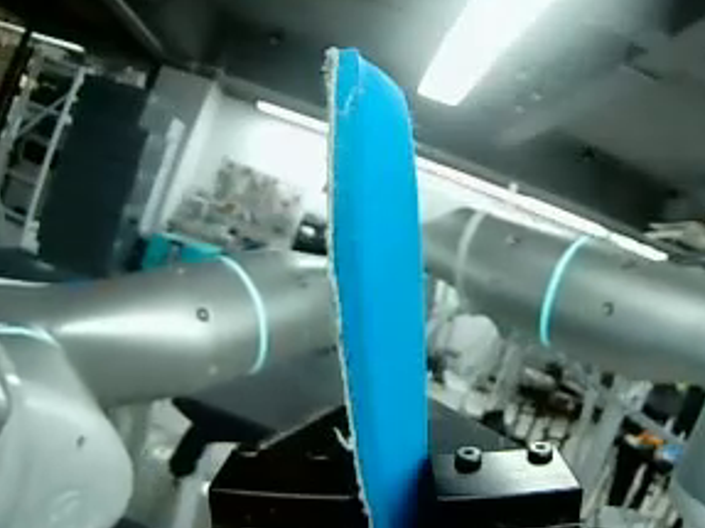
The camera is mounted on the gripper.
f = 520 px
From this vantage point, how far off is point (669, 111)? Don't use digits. Two hundred eighty-one centimetres.
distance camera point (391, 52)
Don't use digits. Three hundred seventy centimetres.
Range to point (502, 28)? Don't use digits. Two hundred three centimetres.
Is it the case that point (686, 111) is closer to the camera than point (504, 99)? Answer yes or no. Yes.
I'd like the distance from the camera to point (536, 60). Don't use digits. Two hundred ninety-five centimetres.
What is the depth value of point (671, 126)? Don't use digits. Two hundred ninety-five centimetres.
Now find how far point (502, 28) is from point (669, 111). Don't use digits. One hundred sixty centimetres.
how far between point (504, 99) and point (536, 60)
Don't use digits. Sixty-four centimetres.
